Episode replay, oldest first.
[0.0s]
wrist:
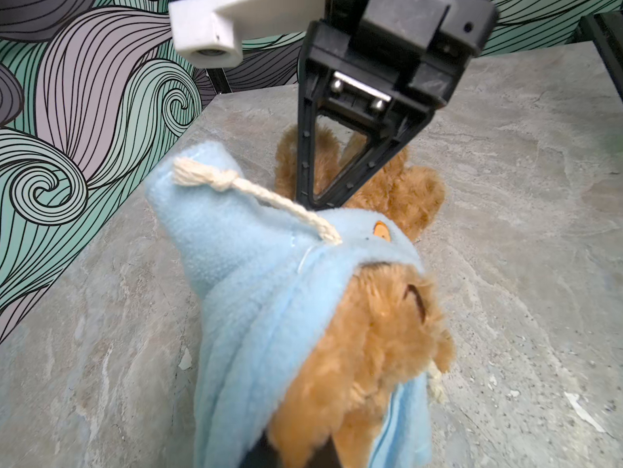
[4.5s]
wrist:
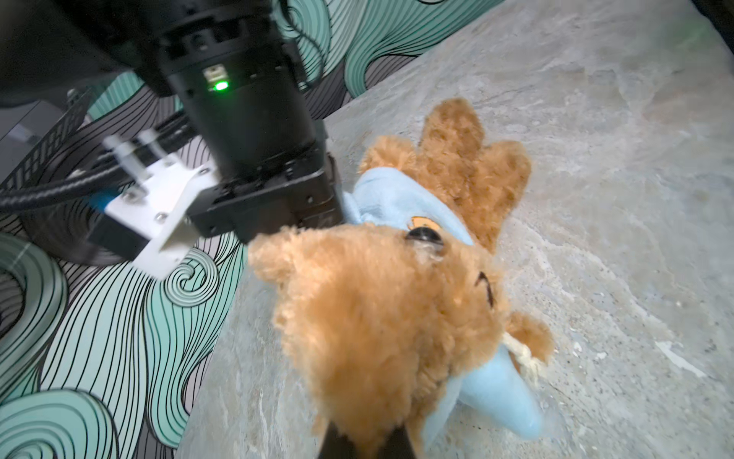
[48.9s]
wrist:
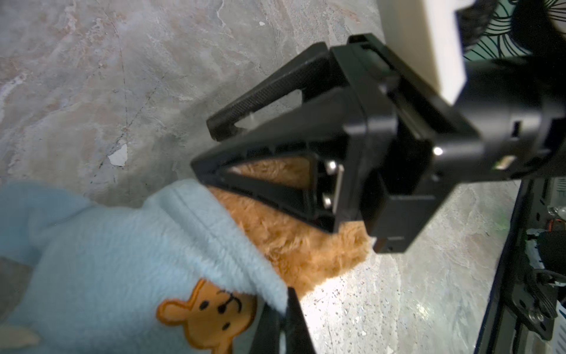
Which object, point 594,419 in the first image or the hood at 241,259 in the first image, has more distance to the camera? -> It's point 594,419 in the first image.
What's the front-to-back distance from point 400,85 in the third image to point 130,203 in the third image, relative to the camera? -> I'd say 0.097 m.
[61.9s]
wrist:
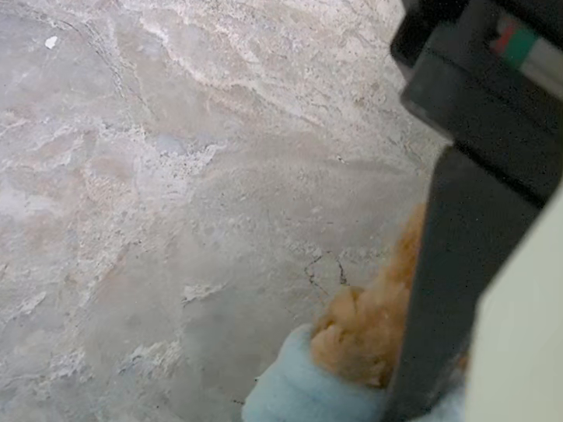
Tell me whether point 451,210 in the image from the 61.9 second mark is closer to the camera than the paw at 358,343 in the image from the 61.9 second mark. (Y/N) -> Y.
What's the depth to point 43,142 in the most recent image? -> About 0.377 m.
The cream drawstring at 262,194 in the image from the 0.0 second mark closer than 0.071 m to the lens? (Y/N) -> N.
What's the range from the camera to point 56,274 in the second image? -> Depth: 0.411 m.
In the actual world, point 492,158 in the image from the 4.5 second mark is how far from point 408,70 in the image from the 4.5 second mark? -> Estimated: 0.378 m.
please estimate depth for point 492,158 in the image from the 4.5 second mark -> I'd estimate 0.224 m.
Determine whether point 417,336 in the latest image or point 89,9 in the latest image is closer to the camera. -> Point 417,336 in the latest image is in front.
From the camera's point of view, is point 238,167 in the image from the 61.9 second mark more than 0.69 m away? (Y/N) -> N.
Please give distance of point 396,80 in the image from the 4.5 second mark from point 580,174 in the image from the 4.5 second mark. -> Approximately 0.394 m.
